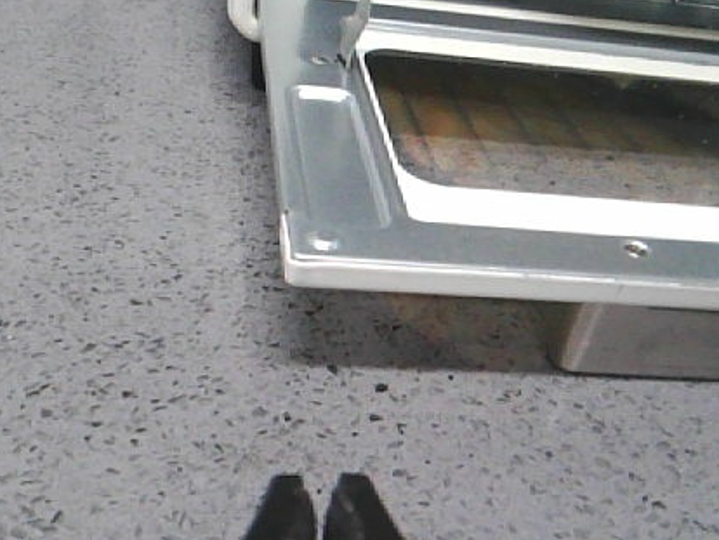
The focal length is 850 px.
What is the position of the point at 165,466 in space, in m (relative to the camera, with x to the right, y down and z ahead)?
(-0.040, 0.041, 0.176)

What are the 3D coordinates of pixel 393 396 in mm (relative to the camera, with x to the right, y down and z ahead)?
(8, 30, 204)

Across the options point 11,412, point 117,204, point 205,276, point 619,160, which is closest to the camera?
point 11,412

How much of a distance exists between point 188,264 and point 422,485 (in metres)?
0.095

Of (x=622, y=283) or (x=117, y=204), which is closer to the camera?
(x=622, y=283)

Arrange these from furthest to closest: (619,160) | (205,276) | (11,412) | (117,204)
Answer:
(619,160) > (117,204) > (205,276) > (11,412)

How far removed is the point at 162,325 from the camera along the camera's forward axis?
213 mm

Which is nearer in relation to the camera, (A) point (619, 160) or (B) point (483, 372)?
(B) point (483, 372)

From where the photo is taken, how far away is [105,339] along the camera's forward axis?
20.6cm

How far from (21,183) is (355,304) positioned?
0.112 meters

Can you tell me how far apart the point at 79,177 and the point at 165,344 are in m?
0.086

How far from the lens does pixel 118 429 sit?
7.17 inches

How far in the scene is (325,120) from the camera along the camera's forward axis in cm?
24.0

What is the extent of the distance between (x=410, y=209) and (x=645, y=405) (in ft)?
0.248

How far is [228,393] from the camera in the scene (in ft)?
0.645

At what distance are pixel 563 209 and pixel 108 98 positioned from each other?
0.600 ft

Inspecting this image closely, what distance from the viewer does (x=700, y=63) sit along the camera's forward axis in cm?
32.7

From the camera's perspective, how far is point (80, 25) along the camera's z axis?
37.7 cm

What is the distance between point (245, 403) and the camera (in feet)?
0.638

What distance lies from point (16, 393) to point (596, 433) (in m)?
0.133

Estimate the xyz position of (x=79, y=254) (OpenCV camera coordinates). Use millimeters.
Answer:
(-77, -4, 234)

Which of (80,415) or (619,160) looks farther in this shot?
(619,160)

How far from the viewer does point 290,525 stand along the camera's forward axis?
0.311ft
